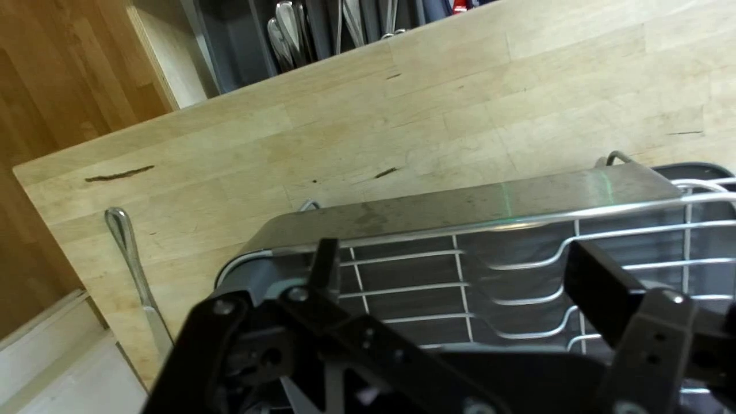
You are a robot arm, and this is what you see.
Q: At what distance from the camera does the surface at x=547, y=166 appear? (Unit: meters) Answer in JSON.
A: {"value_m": 0.346}
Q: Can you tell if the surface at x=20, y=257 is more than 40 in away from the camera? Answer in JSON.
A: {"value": true}
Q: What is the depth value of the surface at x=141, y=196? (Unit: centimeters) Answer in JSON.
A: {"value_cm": 42.5}
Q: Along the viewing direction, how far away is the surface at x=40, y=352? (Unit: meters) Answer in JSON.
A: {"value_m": 1.507}
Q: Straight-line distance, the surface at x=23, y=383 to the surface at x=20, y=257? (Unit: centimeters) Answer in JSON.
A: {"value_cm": 53.3}
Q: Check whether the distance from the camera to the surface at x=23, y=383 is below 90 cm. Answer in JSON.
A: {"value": false}
